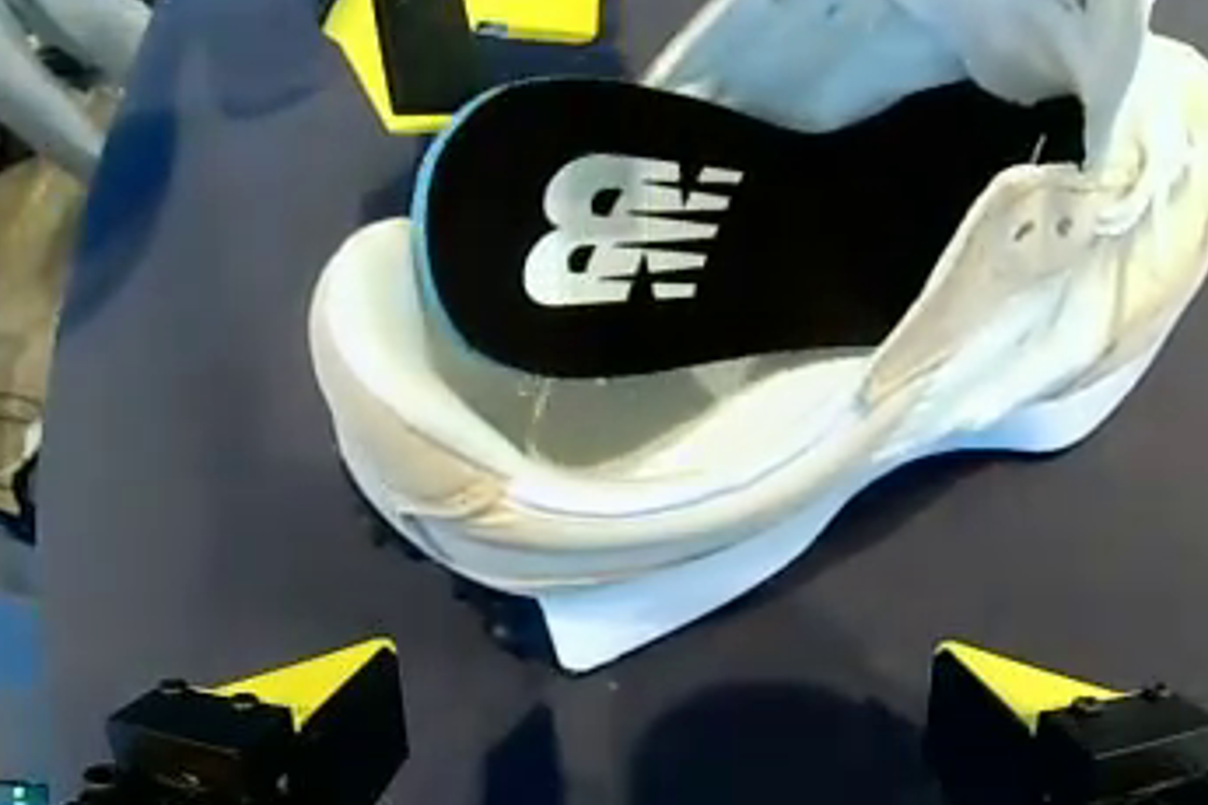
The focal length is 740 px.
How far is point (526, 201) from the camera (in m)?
0.126
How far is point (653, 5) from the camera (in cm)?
29.4
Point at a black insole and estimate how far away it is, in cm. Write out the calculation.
Pixel: (772, 236)
Opposite edges: (749, 117), (749, 355)
Apparent size = 355 − 117 = 238 px
Actual size ≈ 5.3 cm
Distance = focal length × actual size / apparent size = 740 × 5.3 / 238 = 16.5 cm
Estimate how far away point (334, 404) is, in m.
0.107
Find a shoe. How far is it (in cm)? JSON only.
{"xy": [625, 505], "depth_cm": 12.0}
